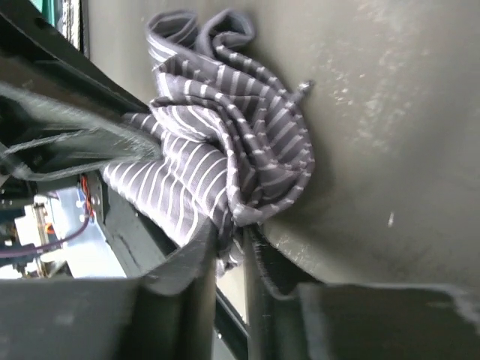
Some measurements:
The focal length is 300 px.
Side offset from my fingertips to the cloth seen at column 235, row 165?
right 0.2 centimetres
